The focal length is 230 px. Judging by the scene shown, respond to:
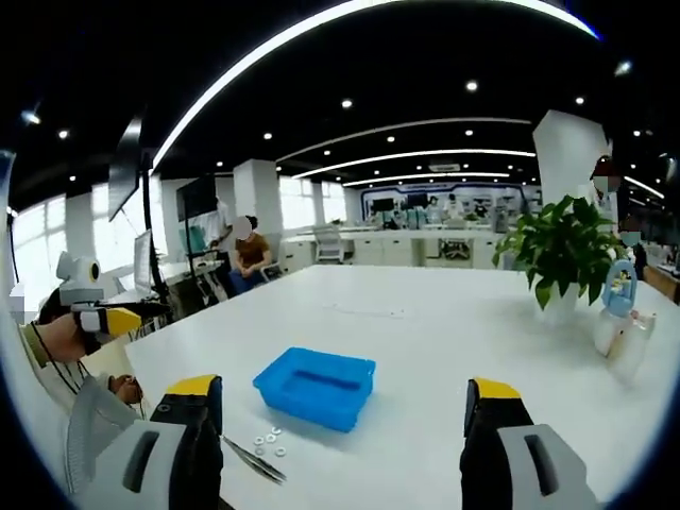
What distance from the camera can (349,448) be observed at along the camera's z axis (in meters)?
0.221

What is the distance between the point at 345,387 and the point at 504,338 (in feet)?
1.158

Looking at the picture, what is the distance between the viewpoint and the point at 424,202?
4.872m

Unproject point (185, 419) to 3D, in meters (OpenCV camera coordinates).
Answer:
(-0.053, 0.050, 0.049)

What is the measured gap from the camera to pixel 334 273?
43.36 inches

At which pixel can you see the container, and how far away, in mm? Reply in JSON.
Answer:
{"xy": [317, 385], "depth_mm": 351}

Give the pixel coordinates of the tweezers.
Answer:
[255,460]

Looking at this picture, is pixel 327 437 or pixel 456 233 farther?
pixel 456 233

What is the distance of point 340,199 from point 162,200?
13.269 feet

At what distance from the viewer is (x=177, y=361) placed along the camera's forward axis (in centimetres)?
41.3

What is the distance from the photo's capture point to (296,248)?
3.427 m

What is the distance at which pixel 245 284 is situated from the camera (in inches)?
83.15

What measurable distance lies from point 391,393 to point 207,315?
70.0cm

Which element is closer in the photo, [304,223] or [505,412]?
[505,412]

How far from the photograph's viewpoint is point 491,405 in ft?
0.199

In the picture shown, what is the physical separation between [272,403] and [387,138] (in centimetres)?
464.1

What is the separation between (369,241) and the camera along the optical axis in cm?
281.6

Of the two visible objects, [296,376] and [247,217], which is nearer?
[296,376]

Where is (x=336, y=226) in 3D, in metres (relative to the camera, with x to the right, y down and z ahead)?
(-0.093, -0.598, 2.973)
